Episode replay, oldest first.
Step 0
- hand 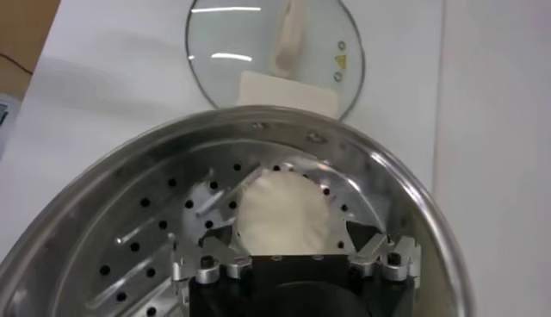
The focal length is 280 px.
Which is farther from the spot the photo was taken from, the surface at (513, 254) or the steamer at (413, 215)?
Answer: the surface at (513, 254)
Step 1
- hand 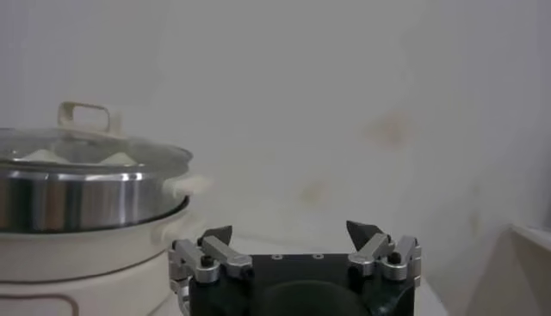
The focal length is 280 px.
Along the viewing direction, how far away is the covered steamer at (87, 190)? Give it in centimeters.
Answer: 29.5 cm
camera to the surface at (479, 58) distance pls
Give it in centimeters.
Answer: 58.7 cm
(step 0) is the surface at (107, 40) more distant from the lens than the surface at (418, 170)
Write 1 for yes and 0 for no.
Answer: 0
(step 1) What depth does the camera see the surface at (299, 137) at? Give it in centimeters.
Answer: 66.7 cm
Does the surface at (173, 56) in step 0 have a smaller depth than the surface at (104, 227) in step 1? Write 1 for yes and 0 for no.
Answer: 0
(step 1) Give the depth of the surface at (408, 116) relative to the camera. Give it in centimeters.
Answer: 62.2 cm
